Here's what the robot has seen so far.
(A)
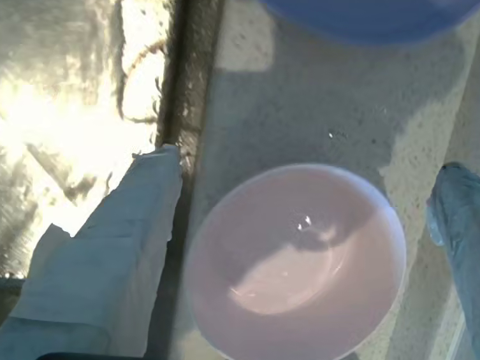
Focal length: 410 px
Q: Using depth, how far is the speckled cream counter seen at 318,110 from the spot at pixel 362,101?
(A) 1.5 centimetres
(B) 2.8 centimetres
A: (B) 2.8 centimetres
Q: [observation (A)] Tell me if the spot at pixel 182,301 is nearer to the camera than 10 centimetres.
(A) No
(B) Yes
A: (A) No
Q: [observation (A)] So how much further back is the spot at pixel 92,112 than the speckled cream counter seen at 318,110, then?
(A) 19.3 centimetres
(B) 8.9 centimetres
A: (A) 19.3 centimetres
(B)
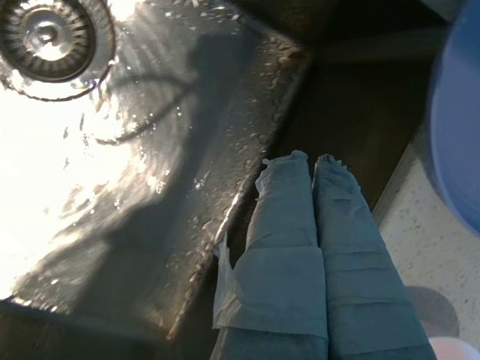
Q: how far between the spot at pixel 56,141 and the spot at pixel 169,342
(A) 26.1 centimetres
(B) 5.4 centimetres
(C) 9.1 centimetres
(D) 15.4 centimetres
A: (A) 26.1 centimetres
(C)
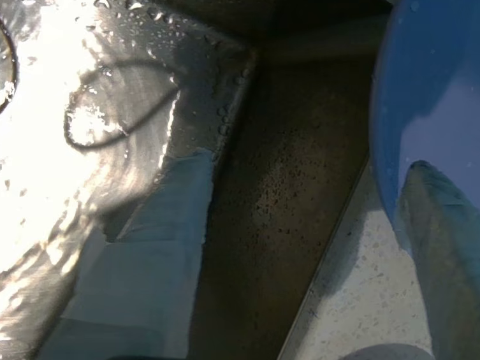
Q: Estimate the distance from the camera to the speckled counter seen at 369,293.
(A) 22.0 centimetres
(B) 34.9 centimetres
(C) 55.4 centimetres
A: (A) 22.0 centimetres
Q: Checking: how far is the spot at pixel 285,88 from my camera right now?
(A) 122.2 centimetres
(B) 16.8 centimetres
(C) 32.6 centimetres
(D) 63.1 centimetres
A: (C) 32.6 centimetres
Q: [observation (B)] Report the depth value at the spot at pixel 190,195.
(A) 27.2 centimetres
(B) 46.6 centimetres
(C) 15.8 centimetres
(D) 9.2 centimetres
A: (B) 46.6 centimetres
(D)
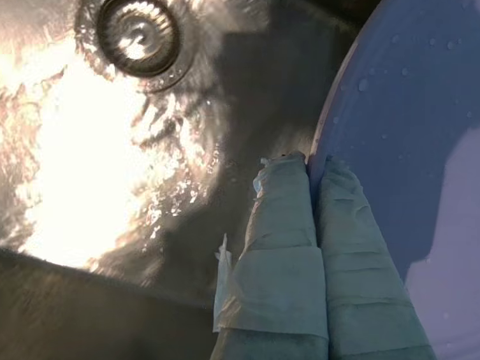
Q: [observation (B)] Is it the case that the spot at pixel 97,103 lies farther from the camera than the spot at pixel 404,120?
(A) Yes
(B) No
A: (A) Yes
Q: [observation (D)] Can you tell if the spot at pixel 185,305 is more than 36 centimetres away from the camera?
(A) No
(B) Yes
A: (B) Yes
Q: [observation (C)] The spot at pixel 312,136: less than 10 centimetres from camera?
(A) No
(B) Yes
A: (A) No
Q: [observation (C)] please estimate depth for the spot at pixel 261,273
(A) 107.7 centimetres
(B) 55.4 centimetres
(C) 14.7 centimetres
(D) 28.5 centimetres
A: (D) 28.5 centimetres
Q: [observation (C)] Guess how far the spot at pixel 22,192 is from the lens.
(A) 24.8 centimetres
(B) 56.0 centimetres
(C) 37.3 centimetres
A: (C) 37.3 centimetres
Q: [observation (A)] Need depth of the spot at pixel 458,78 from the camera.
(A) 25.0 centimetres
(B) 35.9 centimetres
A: (A) 25.0 centimetres
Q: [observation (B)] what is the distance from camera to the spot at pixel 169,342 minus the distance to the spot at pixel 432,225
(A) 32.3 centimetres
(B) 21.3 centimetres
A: (B) 21.3 centimetres
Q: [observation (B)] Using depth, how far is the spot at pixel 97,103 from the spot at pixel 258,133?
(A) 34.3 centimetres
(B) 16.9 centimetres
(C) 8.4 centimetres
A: (B) 16.9 centimetres
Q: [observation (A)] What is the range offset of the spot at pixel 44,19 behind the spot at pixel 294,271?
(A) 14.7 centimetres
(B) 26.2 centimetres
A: (A) 14.7 centimetres
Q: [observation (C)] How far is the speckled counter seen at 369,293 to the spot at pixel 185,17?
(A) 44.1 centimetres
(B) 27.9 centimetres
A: (B) 27.9 centimetres
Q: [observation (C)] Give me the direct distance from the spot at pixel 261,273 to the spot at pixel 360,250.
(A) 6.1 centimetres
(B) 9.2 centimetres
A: (B) 9.2 centimetres
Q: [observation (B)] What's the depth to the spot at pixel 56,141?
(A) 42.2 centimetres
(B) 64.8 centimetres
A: (A) 42.2 centimetres
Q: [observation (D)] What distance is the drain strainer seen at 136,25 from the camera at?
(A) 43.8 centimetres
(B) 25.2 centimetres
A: (A) 43.8 centimetres
